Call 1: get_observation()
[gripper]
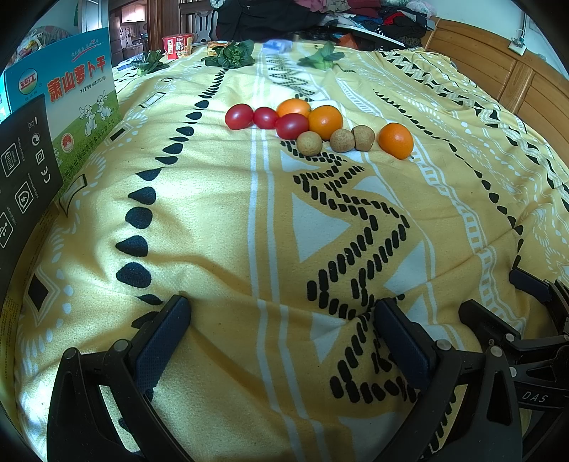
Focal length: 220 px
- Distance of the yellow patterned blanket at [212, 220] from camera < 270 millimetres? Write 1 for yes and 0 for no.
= 1
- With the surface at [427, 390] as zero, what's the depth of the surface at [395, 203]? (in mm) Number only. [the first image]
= 99
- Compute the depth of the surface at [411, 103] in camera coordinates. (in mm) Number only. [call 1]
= 324
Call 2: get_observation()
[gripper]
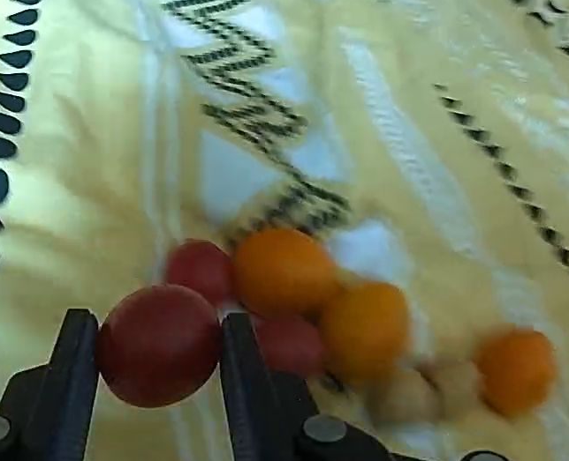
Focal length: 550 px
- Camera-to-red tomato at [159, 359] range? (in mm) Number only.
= 105
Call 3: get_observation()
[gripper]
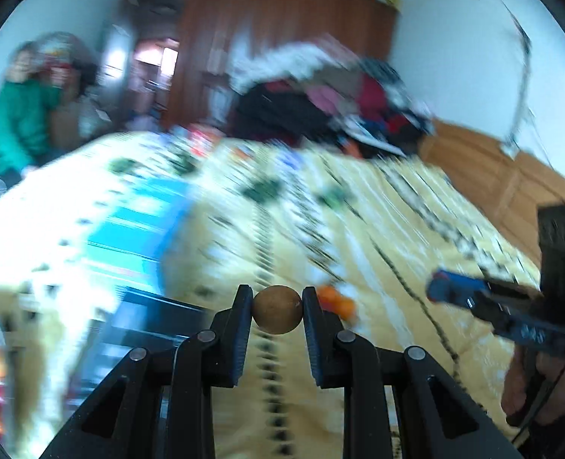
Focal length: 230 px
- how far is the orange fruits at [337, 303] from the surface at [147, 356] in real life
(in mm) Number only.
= 337
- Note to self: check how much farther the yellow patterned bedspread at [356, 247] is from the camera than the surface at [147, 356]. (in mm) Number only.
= 483
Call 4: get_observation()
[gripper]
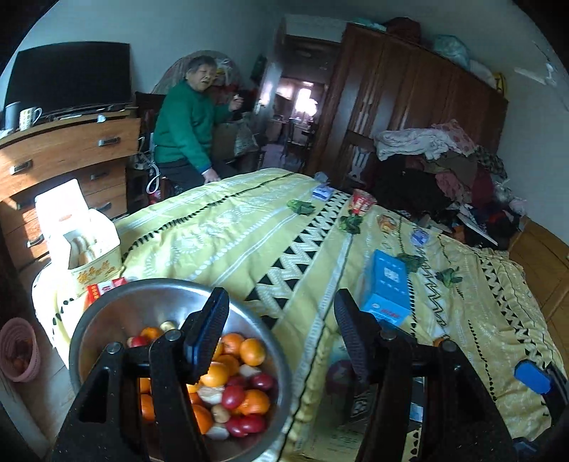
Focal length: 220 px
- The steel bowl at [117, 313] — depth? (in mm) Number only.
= 230
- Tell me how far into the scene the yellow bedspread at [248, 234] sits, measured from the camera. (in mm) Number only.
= 628
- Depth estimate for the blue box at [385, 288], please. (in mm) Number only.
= 342
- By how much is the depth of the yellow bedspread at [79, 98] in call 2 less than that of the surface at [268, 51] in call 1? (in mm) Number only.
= 382
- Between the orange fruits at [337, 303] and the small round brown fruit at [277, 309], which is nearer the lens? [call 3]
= small round brown fruit
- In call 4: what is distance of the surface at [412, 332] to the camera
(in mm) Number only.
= 458
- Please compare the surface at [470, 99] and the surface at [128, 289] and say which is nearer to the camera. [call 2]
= surface at [128, 289]
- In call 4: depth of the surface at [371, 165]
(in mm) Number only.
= 1845
